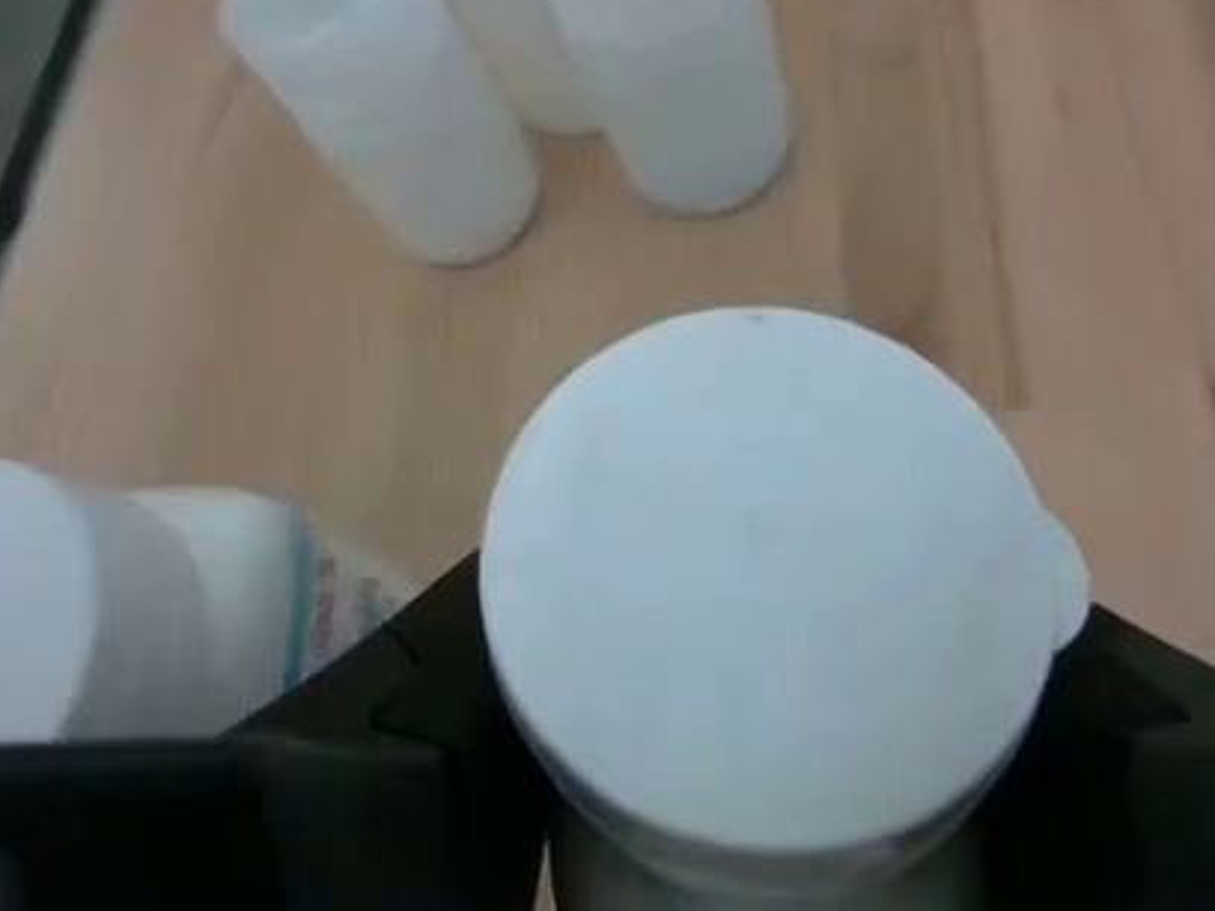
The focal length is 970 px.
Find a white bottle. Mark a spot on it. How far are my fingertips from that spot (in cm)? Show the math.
Where the fingertips would meet: pixel (718, 555), depth ≈ 11.0 cm
White bottle: pixel (766, 596), depth ≈ 6.6 cm
Ahead = object depth − fingertip depth = 6.6 − 11.0 = -4.4 cm
Right of the fingertips ≈ -0.1 cm
Down from the fingertips ≈ -0.5 cm
Straight-line distance = √(ahead² + right² + down²) = √((-4.4)² + (-0.1)² + (-0.5)²) = 4.4 cm
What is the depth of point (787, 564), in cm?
6.7
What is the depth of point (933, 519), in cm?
6.9
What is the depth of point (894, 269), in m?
0.328
